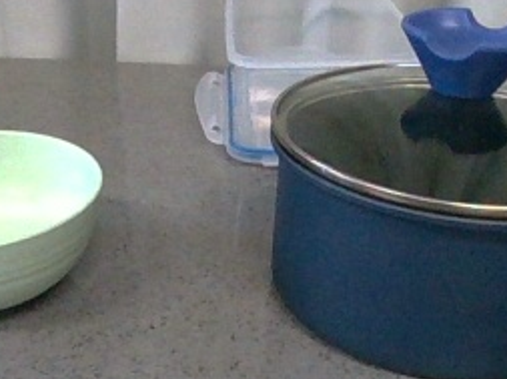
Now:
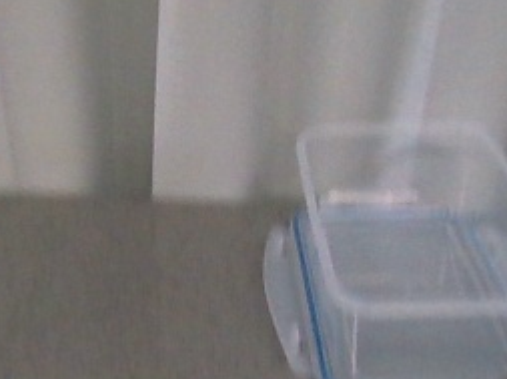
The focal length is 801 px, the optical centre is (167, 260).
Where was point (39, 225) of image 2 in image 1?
[20, 74]
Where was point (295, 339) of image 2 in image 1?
[213, 124]
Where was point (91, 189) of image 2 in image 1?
[67, 57]
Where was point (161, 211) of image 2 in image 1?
[121, 67]
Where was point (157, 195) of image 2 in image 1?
[120, 60]
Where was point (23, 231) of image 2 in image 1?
[7, 77]
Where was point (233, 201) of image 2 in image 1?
[182, 63]
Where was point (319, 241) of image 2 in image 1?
[229, 36]
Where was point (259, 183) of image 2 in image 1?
[205, 51]
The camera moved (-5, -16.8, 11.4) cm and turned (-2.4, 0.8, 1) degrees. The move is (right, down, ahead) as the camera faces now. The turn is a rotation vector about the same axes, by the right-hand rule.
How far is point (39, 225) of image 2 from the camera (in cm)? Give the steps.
In image 1: (20, 74)
Lens distortion: small
Without the rotation = (20, 74) rotated by (2.4, -0.8, -1) degrees = (3, 40)
Parallax in y = 40 − 225 = -185 px
Pixels from centre = 40 − 260 = -220 px
Depth = (focal length × move down − pixels from centre × move ahead) ÷ parallax = (801 × (-16.8) − (-220) × 11.4) ÷ (-185) = (-13456.8 − (-2508)) ÷ (-185) = -10948.8 ÷ (-185) = 59.2 cm
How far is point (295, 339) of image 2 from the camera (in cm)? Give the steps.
In image 1: (213, 124)
Lens distortion: small
Without the rotation = (213, 124) rotated by (2.4, -0.8, -1) degrees = (199, 89)
Parallax in y = 89 − 339 = -250 px
Pixels from centre = 89 − 260 = -171 px
Depth = (focal length × move down − pixels from centre × move ahead) ÷ parallax = (801 × (-16.8) − (-171) × 11.4) ÷ (-250) = (-13456.8 − (-1949.4)) ÷ (-250) = -11507.4 ÷ (-250) = 46.0 cm
